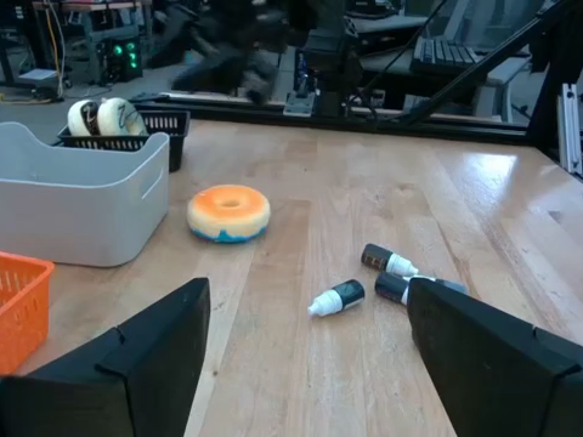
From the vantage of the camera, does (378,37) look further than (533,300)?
Yes

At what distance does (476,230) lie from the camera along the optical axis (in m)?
0.437

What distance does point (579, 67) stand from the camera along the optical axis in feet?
2.097

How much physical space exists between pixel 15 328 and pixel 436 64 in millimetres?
901

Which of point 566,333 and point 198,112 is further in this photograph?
point 198,112

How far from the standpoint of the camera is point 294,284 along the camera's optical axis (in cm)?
33.5

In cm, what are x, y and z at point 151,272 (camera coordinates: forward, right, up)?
(33.6, -12.3, -4.7)

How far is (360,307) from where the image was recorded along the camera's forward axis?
31.6cm

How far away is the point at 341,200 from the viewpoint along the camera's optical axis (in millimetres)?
480

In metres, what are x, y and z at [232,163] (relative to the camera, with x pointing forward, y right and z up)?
(0.559, -0.085, 0.079)

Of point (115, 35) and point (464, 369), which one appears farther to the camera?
point (115, 35)

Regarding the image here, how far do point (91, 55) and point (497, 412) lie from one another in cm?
519.3

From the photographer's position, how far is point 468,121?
757 mm

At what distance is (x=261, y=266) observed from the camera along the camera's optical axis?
354mm

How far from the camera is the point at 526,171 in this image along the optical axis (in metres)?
0.600

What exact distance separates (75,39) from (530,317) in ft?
17.076

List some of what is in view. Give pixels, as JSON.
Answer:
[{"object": "black basket", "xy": [141, 131]}]
